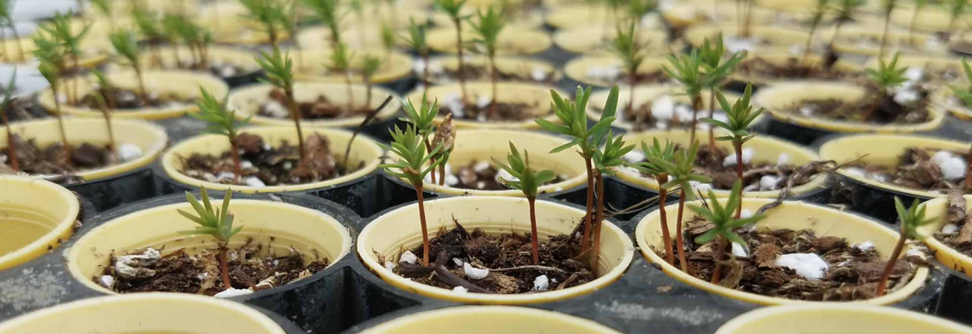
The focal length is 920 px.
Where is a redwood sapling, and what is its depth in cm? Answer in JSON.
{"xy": [526, 186], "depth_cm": 12.8}
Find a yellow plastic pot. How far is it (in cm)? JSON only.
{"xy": [792, 221], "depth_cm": 15.0}
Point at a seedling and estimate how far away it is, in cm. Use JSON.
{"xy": [582, 141], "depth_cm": 12.3}
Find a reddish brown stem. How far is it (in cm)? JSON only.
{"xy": [589, 207], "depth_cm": 13.6}
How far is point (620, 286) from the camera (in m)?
0.13
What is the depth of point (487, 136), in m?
0.19
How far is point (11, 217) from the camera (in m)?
0.15
